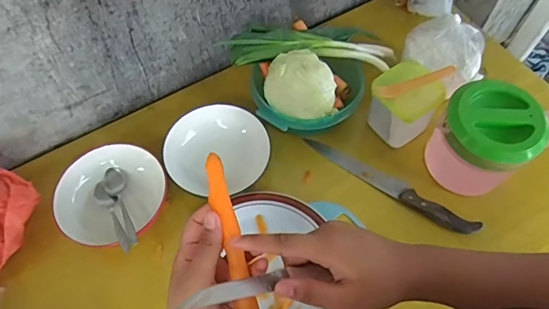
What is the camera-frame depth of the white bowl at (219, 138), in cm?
73.7
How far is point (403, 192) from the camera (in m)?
0.720
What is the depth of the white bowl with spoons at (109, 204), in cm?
70.6
